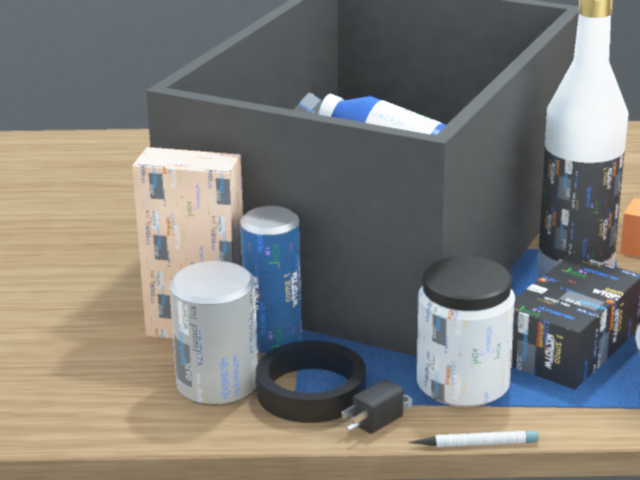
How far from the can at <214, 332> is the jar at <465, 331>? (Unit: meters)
0.21
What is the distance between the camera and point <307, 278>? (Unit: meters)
1.37
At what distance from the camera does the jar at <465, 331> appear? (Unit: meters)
1.24
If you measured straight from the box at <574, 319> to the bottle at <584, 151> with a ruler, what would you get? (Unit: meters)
0.17
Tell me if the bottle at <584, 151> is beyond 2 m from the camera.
Nope
